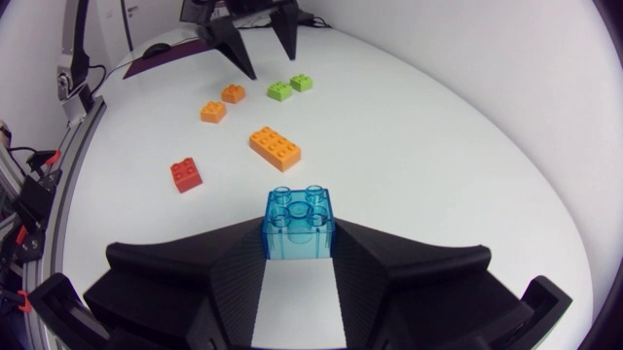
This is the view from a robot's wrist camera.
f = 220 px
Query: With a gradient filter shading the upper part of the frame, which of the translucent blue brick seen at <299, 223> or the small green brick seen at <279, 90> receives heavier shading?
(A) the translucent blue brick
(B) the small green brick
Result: (B) the small green brick
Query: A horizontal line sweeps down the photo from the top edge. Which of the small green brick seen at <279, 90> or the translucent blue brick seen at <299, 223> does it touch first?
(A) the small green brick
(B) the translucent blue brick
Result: (A) the small green brick
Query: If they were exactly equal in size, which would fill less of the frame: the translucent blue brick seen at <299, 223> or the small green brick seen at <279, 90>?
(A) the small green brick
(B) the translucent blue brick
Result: (A) the small green brick
